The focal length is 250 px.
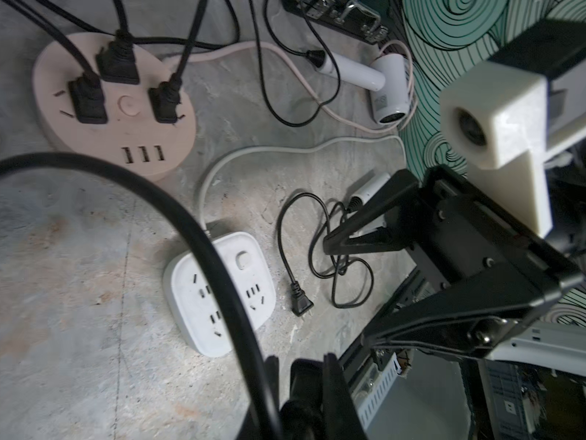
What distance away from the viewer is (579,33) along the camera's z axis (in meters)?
0.082

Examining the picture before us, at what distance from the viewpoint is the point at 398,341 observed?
0.452 ft

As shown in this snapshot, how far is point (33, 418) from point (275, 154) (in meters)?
0.316

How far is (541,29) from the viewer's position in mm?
92

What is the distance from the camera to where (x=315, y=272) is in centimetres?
36.2

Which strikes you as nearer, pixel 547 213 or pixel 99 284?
pixel 547 213

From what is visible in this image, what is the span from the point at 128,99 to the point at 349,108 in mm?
396

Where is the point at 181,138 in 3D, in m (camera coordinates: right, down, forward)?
(-0.103, -0.070, 0.233)

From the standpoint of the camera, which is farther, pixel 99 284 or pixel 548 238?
pixel 99 284

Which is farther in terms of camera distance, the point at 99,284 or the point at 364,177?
the point at 364,177

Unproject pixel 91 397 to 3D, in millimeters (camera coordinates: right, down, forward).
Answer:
(-154, 127, 191)

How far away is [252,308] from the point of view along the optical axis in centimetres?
25.7

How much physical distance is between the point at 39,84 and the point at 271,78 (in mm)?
256

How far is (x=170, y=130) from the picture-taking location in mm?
227

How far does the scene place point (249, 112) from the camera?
0.326 m

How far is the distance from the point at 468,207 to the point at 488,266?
0.034 meters

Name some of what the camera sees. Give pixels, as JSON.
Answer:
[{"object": "black cord", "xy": [49, 160]}]

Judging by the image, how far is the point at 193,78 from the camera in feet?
0.921
